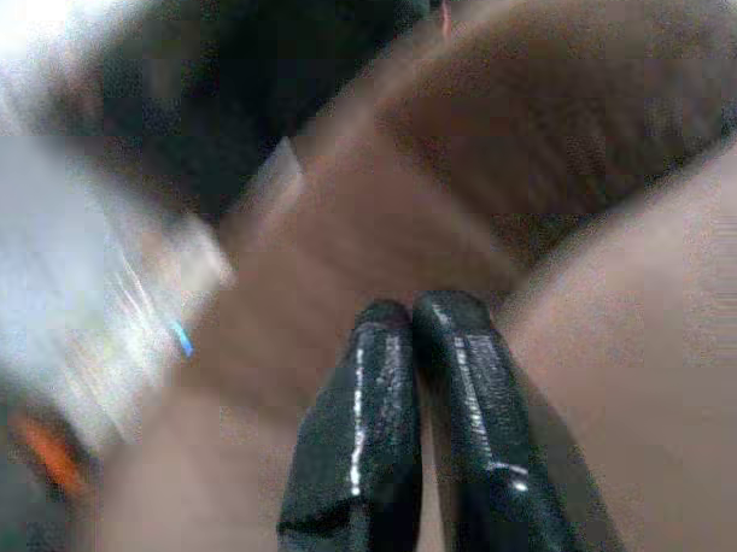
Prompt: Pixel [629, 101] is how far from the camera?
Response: ~0.476 meters

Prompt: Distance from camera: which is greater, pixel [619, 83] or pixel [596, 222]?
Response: pixel [596, 222]

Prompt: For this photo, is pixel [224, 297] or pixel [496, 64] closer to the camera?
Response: pixel [496, 64]

